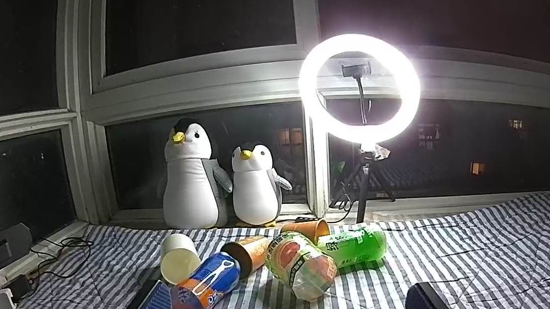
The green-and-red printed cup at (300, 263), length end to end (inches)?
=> 4.7 inches
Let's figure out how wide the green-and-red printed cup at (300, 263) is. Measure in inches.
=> 3.0 inches
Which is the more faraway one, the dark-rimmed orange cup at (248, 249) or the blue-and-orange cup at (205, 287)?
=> The dark-rimmed orange cup
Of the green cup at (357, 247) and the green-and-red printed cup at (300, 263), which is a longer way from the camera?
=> The green cup
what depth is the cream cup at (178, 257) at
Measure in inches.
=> 20.1 inches
